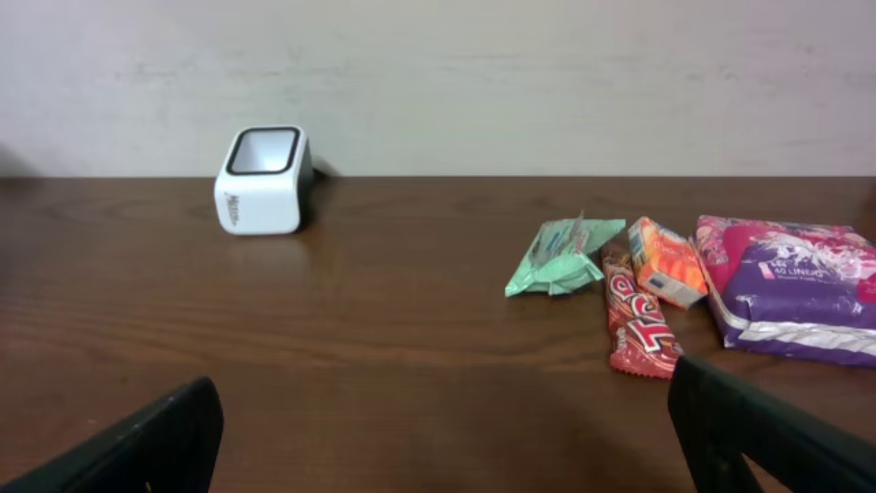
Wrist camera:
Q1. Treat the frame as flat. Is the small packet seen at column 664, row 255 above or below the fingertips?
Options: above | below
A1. above

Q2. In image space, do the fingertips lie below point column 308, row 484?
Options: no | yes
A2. no

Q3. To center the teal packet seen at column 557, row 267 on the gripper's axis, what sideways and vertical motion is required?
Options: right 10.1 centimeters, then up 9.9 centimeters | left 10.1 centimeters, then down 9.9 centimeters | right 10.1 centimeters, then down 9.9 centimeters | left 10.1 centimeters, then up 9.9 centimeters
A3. right 10.1 centimeters, then down 9.9 centimeters

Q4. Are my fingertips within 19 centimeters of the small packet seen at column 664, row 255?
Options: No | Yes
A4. No

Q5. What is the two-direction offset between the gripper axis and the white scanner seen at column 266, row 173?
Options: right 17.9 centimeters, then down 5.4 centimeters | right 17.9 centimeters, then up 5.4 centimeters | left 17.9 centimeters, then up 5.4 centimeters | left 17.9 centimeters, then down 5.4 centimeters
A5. left 17.9 centimeters, then down 5.4 centimeters

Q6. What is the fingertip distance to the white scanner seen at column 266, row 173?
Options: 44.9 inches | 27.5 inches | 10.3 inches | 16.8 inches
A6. 16.8 inches

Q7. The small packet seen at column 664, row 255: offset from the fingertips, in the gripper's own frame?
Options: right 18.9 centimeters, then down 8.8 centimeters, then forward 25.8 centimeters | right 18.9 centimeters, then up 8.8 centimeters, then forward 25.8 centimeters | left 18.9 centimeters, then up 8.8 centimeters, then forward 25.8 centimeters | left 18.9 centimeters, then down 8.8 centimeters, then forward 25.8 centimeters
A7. right 18.9 centimeters, then down 8.8 centimeters, then forward 25.8 centimeters

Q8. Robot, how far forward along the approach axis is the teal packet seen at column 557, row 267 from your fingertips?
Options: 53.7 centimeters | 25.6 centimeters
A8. 25.6 centimeters

